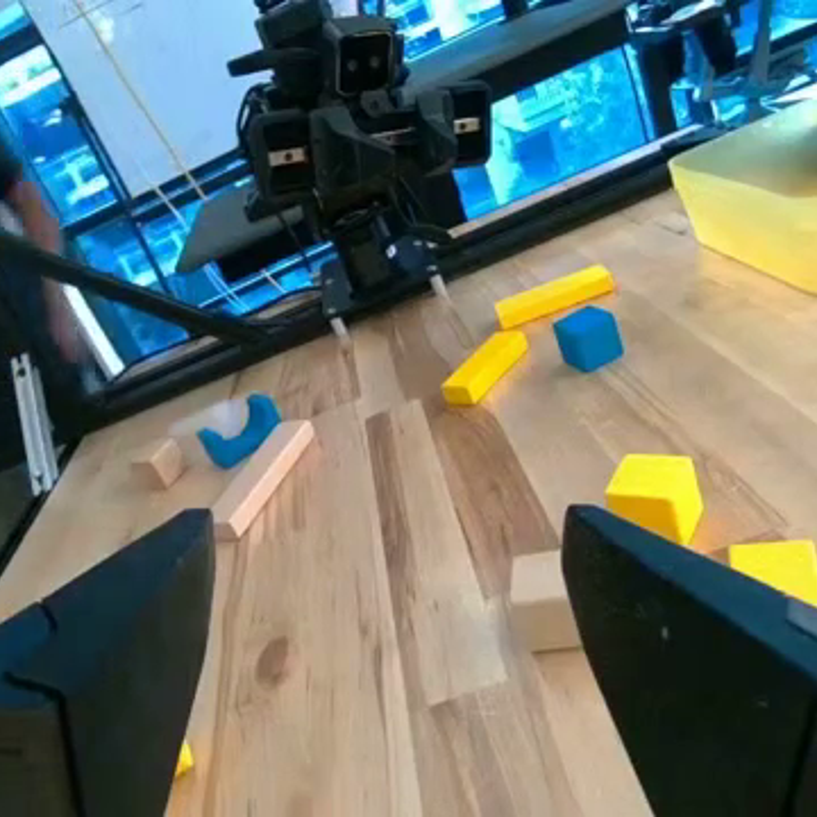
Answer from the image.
How broad is the blue block at <588, 337> in cm? Leave out the unit. 4
Which object, the plain tan block at <543, 616> or the yellow block at <582, 284>, has more distance to the camera? yellow block
